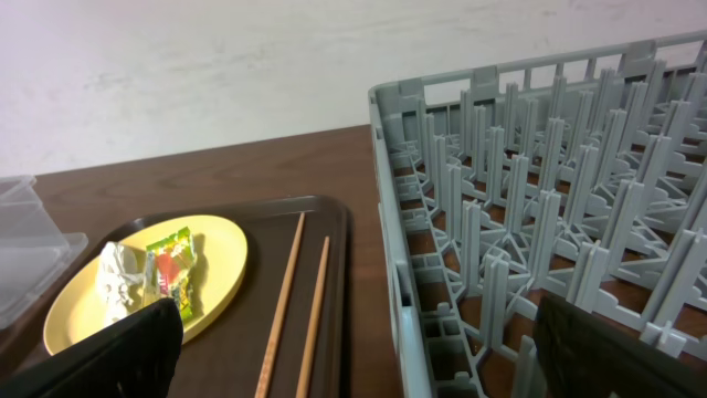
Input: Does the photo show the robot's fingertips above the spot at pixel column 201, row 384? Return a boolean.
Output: True
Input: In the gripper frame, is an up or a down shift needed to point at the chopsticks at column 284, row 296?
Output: Down
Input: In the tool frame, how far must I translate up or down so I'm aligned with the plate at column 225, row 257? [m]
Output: Down 0.137 meters
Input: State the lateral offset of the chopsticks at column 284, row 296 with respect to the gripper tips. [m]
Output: Left 0.059 meters
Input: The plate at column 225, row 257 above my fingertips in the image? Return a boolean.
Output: True
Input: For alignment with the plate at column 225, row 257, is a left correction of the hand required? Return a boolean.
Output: True
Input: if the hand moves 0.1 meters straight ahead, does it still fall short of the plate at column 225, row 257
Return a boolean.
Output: True
